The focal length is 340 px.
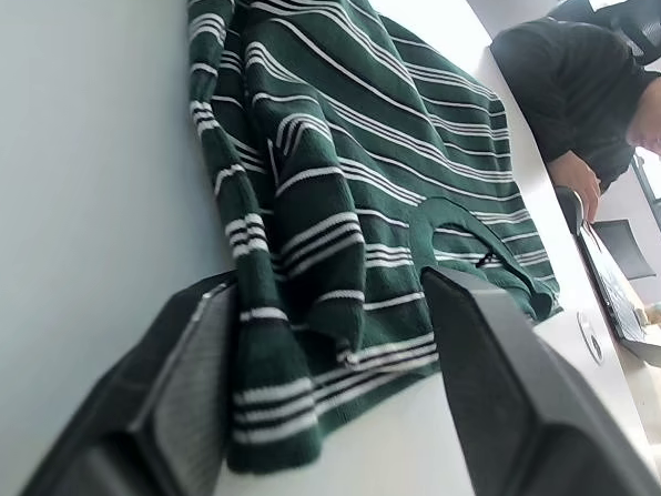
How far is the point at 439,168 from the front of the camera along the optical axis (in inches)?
8.58

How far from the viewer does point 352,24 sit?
17.3 cm

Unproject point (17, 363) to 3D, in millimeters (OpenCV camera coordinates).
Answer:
(-66, 24, 69)

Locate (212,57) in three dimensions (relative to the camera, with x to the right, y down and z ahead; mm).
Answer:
(-38, -60, 111)

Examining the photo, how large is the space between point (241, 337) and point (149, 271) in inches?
1.27

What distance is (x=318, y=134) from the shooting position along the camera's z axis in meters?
0.110

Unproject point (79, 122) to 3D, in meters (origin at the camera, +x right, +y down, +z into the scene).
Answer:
(-0.069, -0.034, 0.095)

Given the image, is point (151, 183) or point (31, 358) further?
point (151, 183)

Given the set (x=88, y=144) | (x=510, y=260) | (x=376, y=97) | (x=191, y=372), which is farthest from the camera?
(x=510, y=260)

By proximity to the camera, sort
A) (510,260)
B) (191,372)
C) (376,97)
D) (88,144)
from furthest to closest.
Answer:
(510,260) > (376,97) > (88,144) > (191,372)

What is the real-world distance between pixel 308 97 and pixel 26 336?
116mm

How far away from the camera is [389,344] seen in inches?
4.46

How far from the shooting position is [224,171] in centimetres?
9.7

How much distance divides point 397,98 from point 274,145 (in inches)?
4.46

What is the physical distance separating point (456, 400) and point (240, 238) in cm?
6.5

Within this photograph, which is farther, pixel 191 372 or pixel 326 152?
pixel 326 152

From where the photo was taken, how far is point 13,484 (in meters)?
0.063

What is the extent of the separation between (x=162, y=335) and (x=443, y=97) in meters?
0.281

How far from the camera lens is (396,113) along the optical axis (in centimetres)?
19.5

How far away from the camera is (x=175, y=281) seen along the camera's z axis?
0.295 ft

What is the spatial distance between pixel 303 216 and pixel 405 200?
91mm

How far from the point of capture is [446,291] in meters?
0.079

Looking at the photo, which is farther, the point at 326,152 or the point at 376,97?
the point at 376,97
